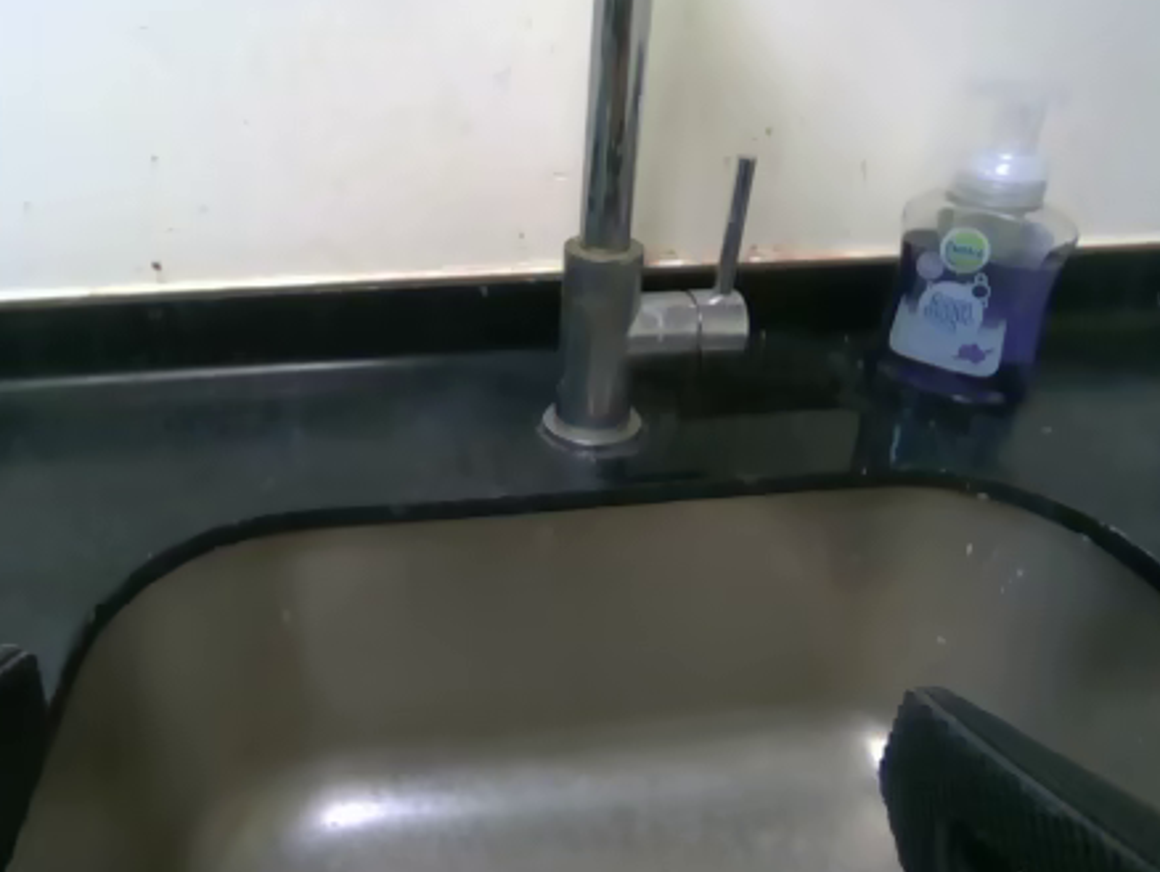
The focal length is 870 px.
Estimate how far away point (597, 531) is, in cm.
41.1
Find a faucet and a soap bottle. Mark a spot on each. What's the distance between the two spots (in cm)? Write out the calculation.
Faucet: at (623, 324), depth ≈ 41.2 cm
Soap bottle: at (989, 242), depth ≈ 44.5 cm
Offset across the image ≈ 20.1 cm
Depth offset = 44.5 − 41.2 = 3.3 cm
Total distance = √(offset across the image² + depth offset²) = √(20.1² + 3.3²) = 20.4 cm
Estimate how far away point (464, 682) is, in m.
0.44
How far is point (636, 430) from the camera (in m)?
0.45
